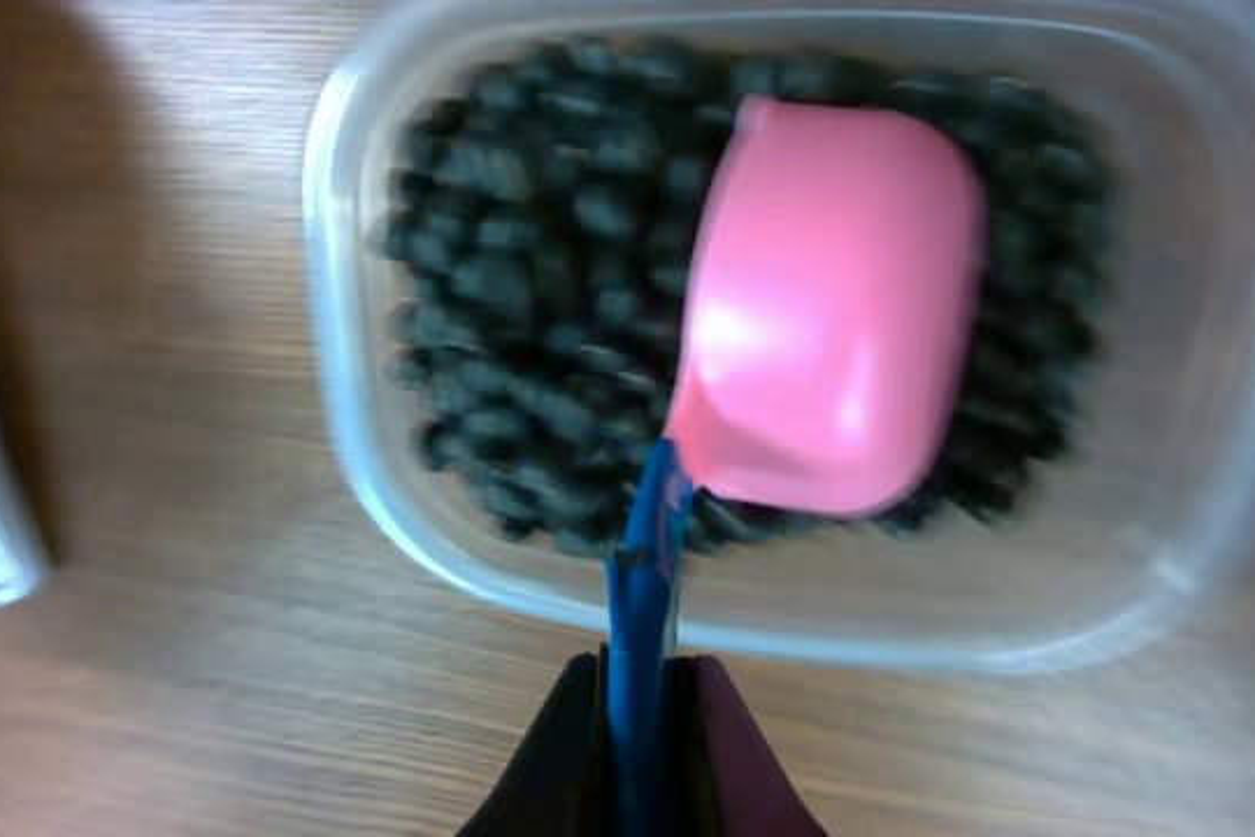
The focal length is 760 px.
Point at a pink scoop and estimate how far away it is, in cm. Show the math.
Location: (833, 268)
Edges: (794, 507), (864, 111)
Span in the image = √((864 − 794)² + (507 − 111)²) = 402 px
Real span ≈ 7.0 cm
Distance from the camera = focal length × real span ÷ span in the image = 760 × 7.0 ÷ 402 = 13.2 cm
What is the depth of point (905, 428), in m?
0.129
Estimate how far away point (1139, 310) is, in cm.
18.0
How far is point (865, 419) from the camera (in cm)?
12.7
